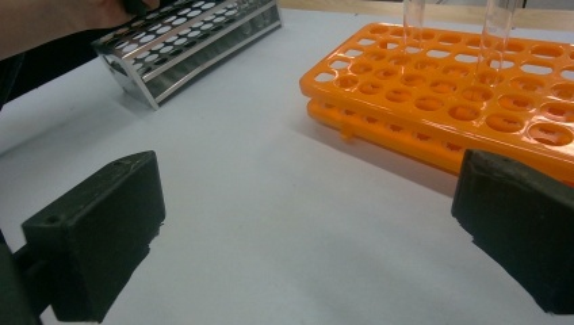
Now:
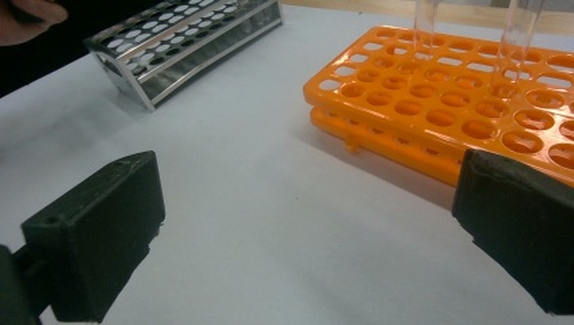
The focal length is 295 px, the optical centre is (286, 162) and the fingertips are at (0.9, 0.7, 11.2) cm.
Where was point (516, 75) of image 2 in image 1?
[499, 64]
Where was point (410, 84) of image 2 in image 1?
[401, 74]
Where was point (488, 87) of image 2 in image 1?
[474, 75]
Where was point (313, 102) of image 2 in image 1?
[309, 94]
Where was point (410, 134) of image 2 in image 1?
[402, 121]
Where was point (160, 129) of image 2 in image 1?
[163, 126]
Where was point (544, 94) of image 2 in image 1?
[527, 79]
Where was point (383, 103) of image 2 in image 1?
[376, 92]
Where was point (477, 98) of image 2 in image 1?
[463, 85]
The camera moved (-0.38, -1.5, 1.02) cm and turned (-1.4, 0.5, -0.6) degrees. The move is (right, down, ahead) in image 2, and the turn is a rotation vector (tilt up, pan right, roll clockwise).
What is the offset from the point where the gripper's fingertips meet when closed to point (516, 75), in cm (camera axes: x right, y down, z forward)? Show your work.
In image 1: (499, 64)
Lens distortion: small
With the camera's turn undone = (499, 64) rotated by (1.4, -0.5, 0.6) degrees = (498, 59)
Parallax in x = 498 - 516 = -18 px
Pixels from centre = 498 - 286 = 212 px
Depth = (focal length · move right - pixels from centre · move ahead) / parallax = (295 · (-0.38) - 212 · 1.02) / (-18) = (-112.1 - 216.24) / (-18) = -328.34 / (-18) = 18.2 cm
Right of the camera ≈ 14.4 cm
Down from the camera ≈ -5.4 cm
From the fingertips = (right, down, depth) - fingertips = (14.4, -5.4, 18.2) - (0.9, 0.7, 11.2) = (13.5, -6.1, 7.0) cm
Between the fingers? no
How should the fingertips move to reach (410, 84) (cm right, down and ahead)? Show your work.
In image 1: (401, 74)
Lens distortion: small
With the camera's turn undone = (401, 74) rotated by (1.4, -0.5, 0.6) degrees = (400, 68)
Parallax in y = 68 - 84 = -16 px
Pixels from centre = 68 - 162 = -94 px
Depth = (focal length · move down - pixels from centre · move ahead) / parallax = (295 · (-1.5) - (-94) · 1.02) / (-16) = (-442.5 - (-95.88)) / (-16) = -346.62 / (-16) = 21.7 cm
Right of the camera = (x - centre x) · depth / focal length = (410 - 286) · 21.7 / 295 = 9.1 cm
Down from the camera = (y - centre y) · depth / focal length = (84 - 162) · 21.7 / 295 = -5.7 cm
From the fingertips = (right, down, depth) - fingertips = (9.1, -5.7, 21.7) - (0.9, 0.7, 11.2) = (8.2, -6.4, 10.5) cm
Between the fingers? no
